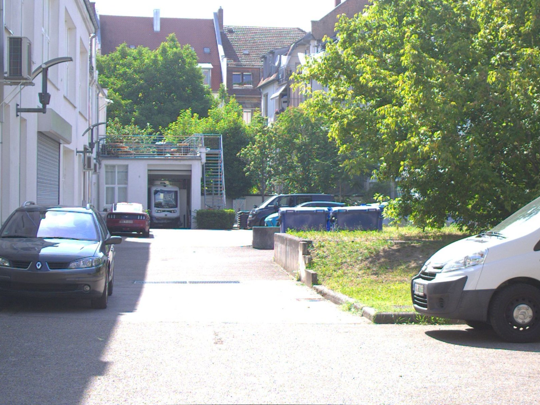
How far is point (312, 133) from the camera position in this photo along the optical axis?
74.9 metres

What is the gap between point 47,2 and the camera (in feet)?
90.6

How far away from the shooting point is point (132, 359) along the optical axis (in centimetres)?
1087

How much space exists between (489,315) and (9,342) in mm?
5160

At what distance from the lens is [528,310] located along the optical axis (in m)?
12.6

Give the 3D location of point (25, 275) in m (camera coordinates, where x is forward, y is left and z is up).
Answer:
(14.83, 3.14, -0.93)

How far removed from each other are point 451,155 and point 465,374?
10180 millimetres

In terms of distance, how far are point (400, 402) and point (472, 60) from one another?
13.7 m

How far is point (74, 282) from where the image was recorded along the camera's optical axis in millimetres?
15312

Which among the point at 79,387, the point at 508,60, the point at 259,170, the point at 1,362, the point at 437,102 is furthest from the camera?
the point at 259,170

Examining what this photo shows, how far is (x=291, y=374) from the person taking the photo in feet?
33.0

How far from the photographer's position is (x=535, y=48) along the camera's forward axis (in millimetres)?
21543

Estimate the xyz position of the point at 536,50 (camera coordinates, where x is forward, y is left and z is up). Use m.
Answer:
(19.70, -4.53, 2.56)

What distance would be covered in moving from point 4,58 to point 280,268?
8.30 metres

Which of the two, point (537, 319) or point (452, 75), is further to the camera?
point (452, 75)

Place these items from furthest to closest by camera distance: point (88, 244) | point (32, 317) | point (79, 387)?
1. point (88, 244)
2. point (32, 317)
3. point (79, 387)

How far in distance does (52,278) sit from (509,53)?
37.7ft

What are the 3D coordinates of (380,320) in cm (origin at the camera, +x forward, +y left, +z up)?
(1481, -142, -150)

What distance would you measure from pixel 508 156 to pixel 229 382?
13.8m

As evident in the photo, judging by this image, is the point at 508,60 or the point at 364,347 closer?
the point at 364,347

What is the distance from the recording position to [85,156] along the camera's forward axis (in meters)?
40.4

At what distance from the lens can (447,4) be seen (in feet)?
75.9

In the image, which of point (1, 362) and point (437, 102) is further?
point (437, 102)
